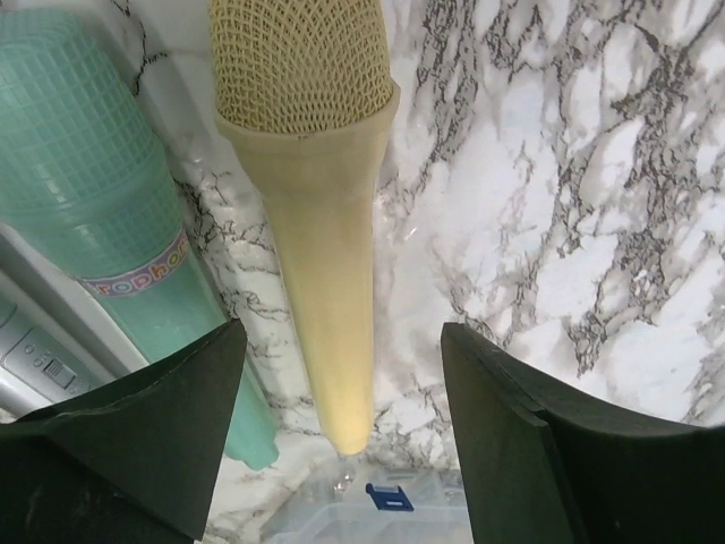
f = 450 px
Which one is closer to the lens, pixel column 327, row 449 or pixel column 506, row 382, in this image?
=> pixel column 506, row 382
Is pixel column 90, row 206 or pixel column 610, row 54 the nearer one?
=> pixel column 90, row 206
Estimate the distance that separates pixel column 286, row 279 and pixel column 506, row 382.
=> around 8.9 cm
How far from the camera would you say pixel column 627, row 113 is?
=> around 17.1 cm
